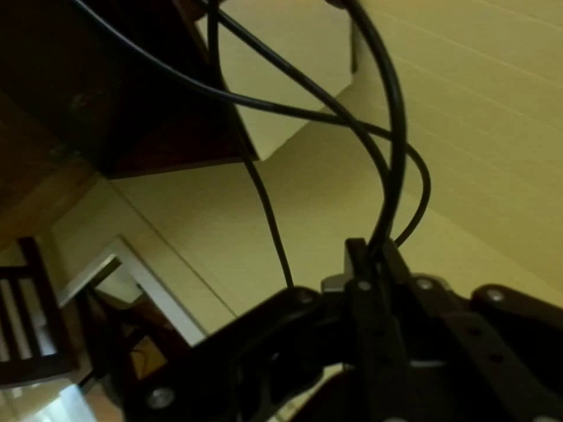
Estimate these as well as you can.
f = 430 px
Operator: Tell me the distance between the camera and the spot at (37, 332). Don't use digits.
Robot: One thousand seventy-one millimetres.
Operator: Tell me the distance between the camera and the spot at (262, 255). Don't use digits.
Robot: One thousand one hundred eight millimetres.
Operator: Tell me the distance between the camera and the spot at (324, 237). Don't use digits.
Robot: One thousand ninety-five millimetres.
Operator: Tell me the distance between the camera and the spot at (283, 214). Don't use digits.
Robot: One thousand one hundred fifty-eight millimetres.
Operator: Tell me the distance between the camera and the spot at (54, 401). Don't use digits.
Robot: One thousand one hundred ninety-two millimetres.
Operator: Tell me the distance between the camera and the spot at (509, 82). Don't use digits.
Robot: Six hundred twenty-one millimetres.
